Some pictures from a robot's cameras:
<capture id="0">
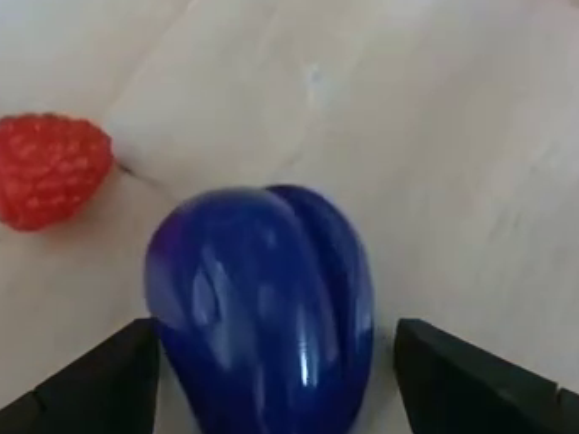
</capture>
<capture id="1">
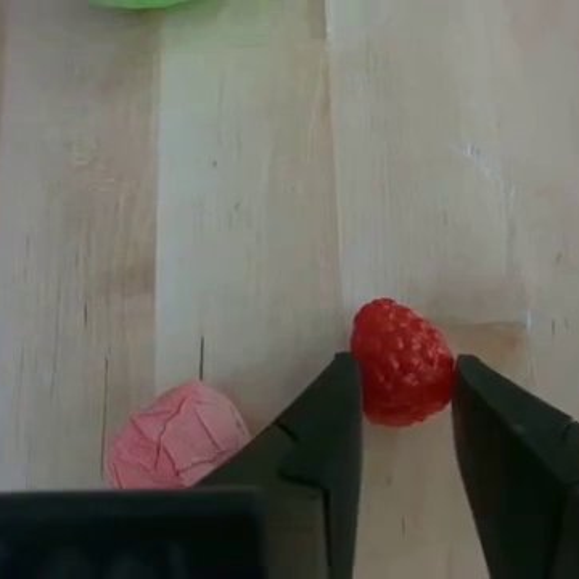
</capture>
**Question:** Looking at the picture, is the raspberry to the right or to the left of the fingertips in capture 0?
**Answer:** Left.

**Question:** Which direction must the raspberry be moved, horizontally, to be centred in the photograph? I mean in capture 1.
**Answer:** Left.

